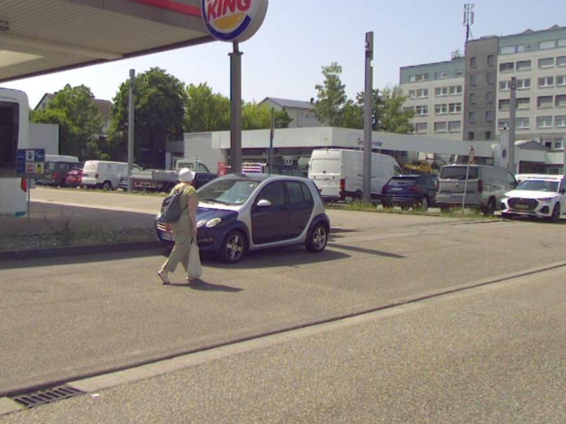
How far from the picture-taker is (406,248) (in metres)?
14.3

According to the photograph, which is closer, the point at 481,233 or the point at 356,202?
the point at 481,233

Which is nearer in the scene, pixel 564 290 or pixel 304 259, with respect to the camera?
pixel 564 290

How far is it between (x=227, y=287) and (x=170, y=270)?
836 millimetres

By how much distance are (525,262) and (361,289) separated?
17.5 feet

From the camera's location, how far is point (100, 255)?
10.9 metres

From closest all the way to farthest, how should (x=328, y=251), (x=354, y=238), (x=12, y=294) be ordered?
(x=12, y=294)
(x=328, y=251)
(x=354, y=238)

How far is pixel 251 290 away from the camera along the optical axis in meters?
8.90

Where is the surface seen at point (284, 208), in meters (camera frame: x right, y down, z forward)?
(0.00, -0.07, 12.13)

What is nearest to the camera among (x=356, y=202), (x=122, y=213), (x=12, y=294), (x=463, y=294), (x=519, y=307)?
(x=12, y=294)

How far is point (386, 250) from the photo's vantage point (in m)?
13.9

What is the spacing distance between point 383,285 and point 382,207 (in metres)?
17.9

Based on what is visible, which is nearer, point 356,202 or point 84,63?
point 84,63

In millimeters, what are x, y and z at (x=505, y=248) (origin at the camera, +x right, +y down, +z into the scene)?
(4896, 759, 15823)

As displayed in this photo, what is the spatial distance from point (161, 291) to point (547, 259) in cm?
900

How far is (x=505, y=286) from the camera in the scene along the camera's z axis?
10.7m

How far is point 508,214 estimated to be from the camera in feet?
88.5

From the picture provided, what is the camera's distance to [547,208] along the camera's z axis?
25.7m

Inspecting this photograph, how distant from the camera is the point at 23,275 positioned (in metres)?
8.74

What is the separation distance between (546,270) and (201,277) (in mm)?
6882

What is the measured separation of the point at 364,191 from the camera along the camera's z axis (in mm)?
30181

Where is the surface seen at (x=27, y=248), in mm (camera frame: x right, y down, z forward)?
(-4248, 591, 10357)

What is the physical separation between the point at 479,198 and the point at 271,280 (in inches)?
727
